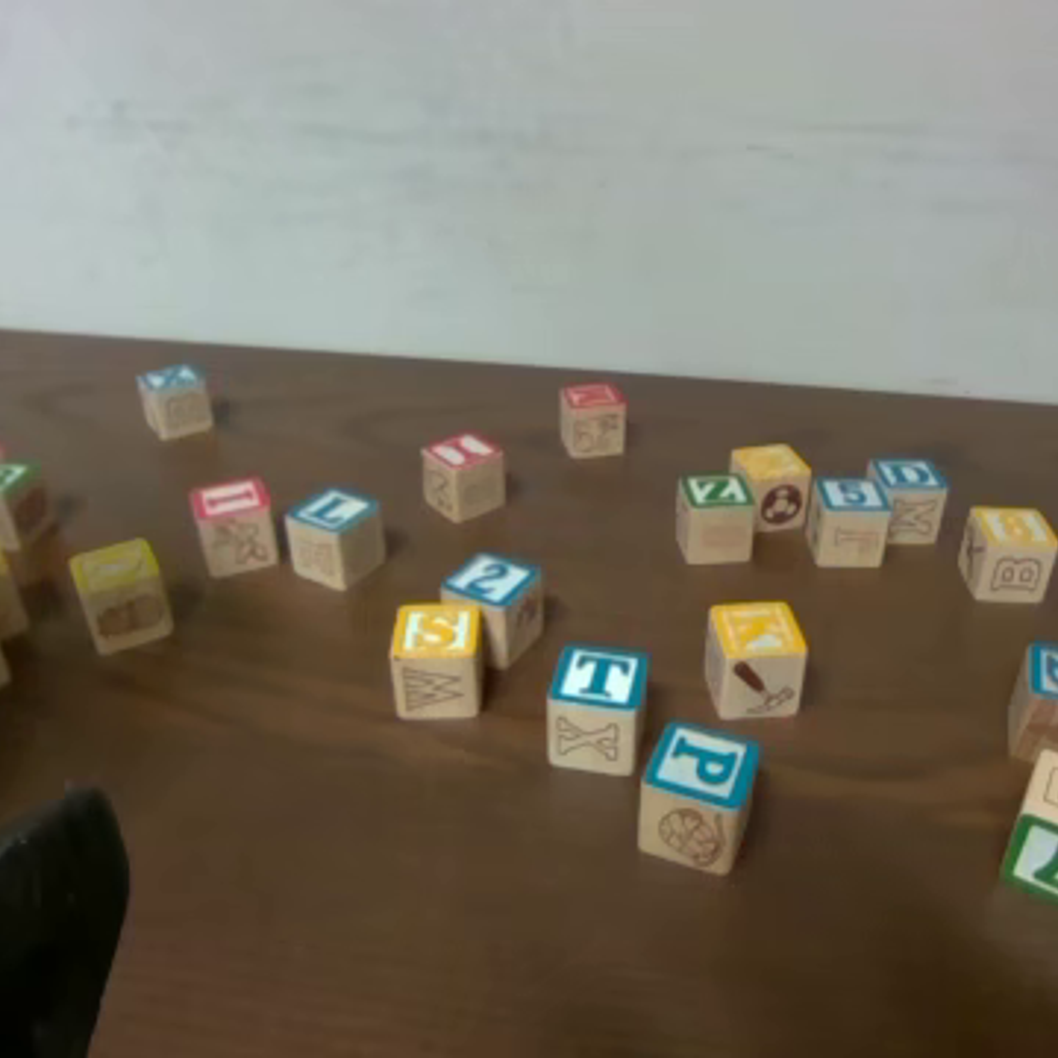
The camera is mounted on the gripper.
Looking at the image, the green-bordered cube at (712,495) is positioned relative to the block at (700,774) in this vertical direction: up.
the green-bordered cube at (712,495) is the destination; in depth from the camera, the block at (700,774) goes farther
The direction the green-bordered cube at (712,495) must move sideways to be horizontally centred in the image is left.
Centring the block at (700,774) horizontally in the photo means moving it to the left.
